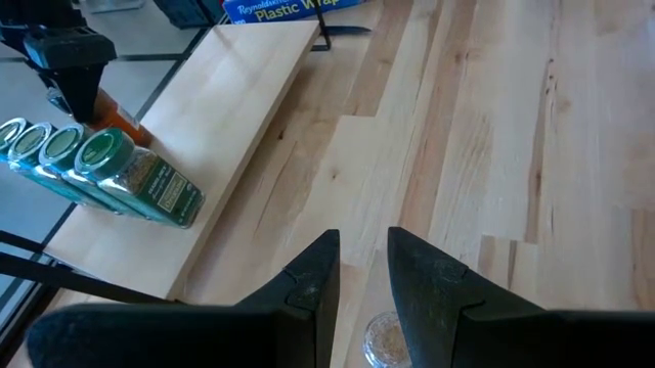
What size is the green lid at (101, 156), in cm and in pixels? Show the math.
True size ~ 4.2 cm
Edge pixels: (87, 175), (122, 131)
Apparent size = sqrt((122 - 87)**2 + (175 - 131)**2) = 56 px
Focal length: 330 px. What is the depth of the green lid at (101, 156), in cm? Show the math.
Distance from the camera = focal length * true size / apparent size = 330 * 4.2 / 56 = 24.8 cm
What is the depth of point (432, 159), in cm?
34.3
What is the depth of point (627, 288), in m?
0.241
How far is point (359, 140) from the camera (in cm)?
38.4
